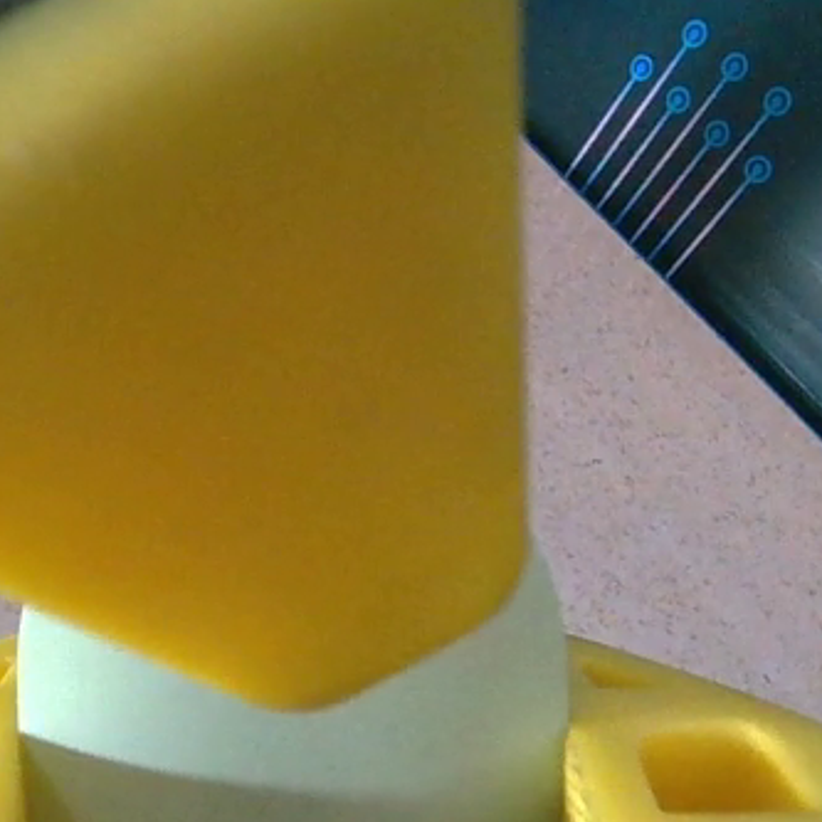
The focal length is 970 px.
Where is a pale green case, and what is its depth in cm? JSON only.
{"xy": [282, 776], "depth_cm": 6.4}
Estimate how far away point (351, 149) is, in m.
0.037
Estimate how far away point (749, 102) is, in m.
0.614
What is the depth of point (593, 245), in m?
0.648
